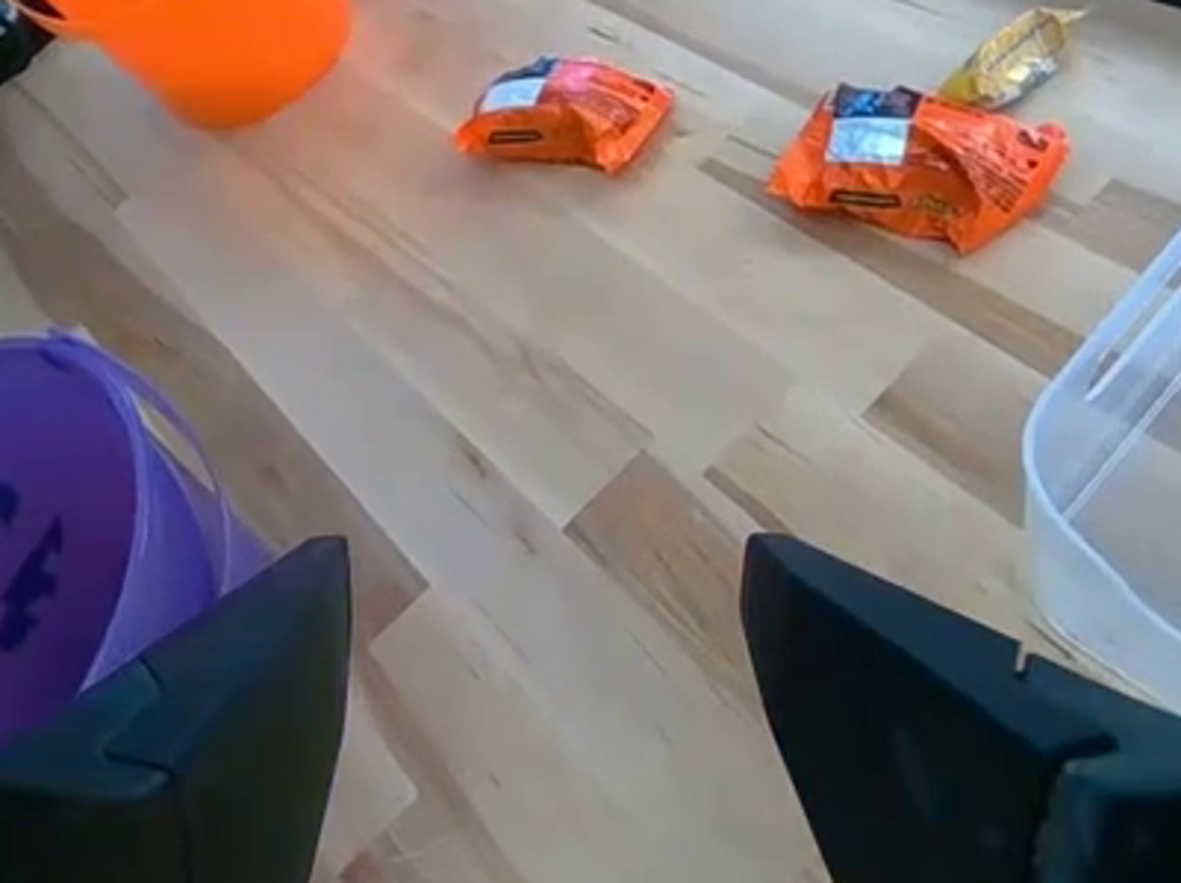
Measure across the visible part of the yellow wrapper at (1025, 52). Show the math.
True size ≈ 4.8 cm
Opposite edges: (964, 102), (1077, 11)
Size in the image = sqrt((1077 - 964)^2 + (102 - 11)^2) = 145 px
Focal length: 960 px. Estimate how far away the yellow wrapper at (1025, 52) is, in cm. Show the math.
Depth = focal length * true size / size in the image = 960 * 4.8 / 145 = 31.8 cm
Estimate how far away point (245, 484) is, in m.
0.369
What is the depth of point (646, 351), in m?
0.334
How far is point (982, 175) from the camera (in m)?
0.299
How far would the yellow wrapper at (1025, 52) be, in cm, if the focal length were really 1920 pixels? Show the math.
Depth = focal length * true size / size in the image = 1920 * 4.8 / 145 = 63.6 cm
